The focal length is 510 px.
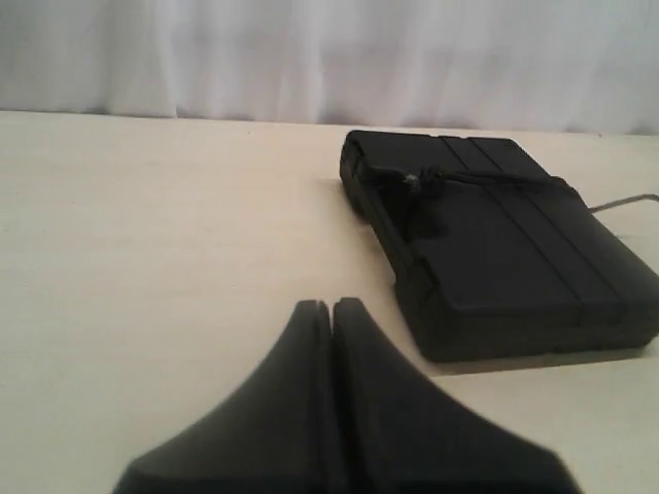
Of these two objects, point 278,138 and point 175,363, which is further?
point 278,138

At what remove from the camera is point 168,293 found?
39.1cm

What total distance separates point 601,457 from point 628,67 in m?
0.68

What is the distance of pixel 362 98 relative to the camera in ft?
2.37

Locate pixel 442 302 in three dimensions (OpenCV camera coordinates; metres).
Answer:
(0.079, 0.054, 0.352)

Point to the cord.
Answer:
(474,178)

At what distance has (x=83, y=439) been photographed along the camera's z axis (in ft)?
0.94

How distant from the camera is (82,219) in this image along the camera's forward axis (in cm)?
44.8

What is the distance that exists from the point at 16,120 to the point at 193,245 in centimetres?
29.8

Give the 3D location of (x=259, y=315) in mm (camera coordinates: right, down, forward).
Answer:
(-52, 70, 387)

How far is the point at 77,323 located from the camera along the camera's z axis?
1.158 ft

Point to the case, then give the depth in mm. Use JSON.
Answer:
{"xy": [515, 248], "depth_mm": 415}

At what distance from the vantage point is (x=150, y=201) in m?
0.49

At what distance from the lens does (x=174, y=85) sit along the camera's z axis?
0.63 m

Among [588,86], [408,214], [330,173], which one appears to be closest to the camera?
[408,214]

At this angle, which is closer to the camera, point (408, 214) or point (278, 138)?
point (408, 214)

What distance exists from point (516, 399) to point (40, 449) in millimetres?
300

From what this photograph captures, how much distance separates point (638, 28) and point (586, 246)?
51.1 centimetres

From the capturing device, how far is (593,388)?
14.99 inches
